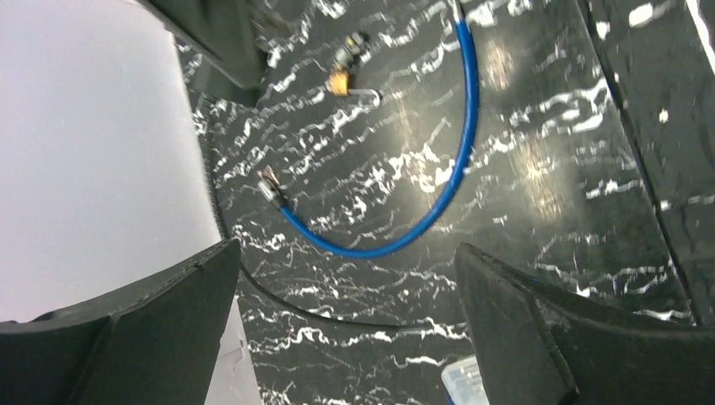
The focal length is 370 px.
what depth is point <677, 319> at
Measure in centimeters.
31.9 centimeters
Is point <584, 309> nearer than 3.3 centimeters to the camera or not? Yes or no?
no
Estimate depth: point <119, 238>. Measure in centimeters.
65.3 centimeters
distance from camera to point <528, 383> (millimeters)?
88 millimeters
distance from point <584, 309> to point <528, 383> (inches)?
0.9 inches
